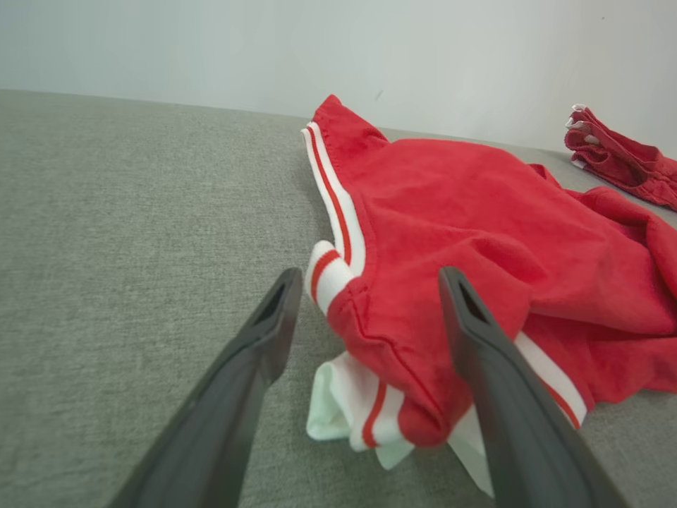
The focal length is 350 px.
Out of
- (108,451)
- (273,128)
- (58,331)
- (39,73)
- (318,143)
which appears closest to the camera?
(108,451)

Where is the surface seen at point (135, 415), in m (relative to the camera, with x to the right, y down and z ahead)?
(-0.064, 0.051, 0.112)

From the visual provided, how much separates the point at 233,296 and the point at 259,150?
13.7cm

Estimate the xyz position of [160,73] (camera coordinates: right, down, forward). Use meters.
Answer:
(-0.220, -0.223, 0.426)

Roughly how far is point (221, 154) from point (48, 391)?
0.535 feet

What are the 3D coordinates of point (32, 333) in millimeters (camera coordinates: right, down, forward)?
(-106, 28, 123)

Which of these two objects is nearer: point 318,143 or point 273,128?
point 318,143

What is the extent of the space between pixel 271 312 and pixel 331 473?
63mm

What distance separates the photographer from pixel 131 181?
19.1 cm

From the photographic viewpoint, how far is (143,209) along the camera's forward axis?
0.579ft

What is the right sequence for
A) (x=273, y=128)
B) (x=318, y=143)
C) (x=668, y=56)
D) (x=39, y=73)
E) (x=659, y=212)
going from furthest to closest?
(x=668, y=56) > (x=39, y=73) > (x=659, y=212) > (x=273, y=128) > (x=318, y=143)

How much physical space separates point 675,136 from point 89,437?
44.79 inches

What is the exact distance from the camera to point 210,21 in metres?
0.40

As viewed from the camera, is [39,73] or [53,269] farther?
[39,73]

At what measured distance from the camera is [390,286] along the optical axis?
0.405 ft

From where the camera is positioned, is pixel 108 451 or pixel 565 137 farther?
pixel 565 137

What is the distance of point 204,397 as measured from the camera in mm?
66

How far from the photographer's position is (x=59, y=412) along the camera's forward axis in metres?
0.11

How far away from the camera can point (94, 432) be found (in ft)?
0.35

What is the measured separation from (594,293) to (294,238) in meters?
0.14

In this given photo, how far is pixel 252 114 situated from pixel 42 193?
0.19 meters

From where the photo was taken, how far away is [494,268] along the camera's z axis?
121 mm

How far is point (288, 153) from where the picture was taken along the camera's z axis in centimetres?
25.6
